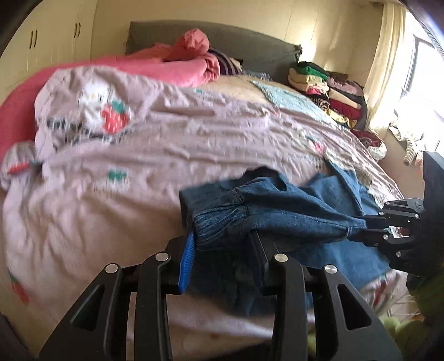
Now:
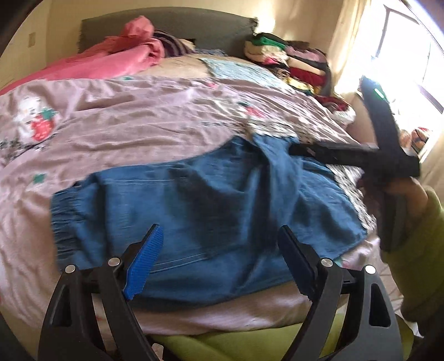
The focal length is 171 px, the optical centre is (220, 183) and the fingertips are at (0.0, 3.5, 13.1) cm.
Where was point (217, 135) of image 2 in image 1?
[302, 167]
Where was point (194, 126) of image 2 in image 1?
[282, 155]
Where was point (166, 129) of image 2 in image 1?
[261, 154]
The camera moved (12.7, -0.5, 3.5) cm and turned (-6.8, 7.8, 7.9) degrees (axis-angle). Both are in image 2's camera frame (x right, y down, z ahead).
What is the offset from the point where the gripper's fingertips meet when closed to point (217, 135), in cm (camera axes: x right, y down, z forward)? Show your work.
In image 1: (302, 167)
Lens distortion: too large to triangulate
Estimated depth: about 31.5 cm
Right of the camera = (x - centre x) * depth / focal length = (217 - 220) * 31.5 / 171 = -0.6 cm
Down from the camera = (y - centre y) * depth / focal length = (135 - 183) * 31.5 / 171 = -8.8 cm
From the fingertips = (right, down, depth) - fingertips = (-0.6, -8.8, 31.5) - (0.0, 3.5, 13.1) = (-0.6, -12.3, 18.4) cm
Between the fingers? no
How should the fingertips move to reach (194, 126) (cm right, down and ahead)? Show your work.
In image 1: (282, 155)
Lens distortion: too large to triangulate
Estimated depth: about 31.9 cm
Right of the camera: about -5.1 cm
Down from the camera: about -11.1 cm
From the fingertips = (right, down, depth) - fingertips = (-5.1, -11.1, 31.9) - (0.0, 3.5, 13.1) = (-5.1, -14.6, 18.8) cm
Between the fingers? no
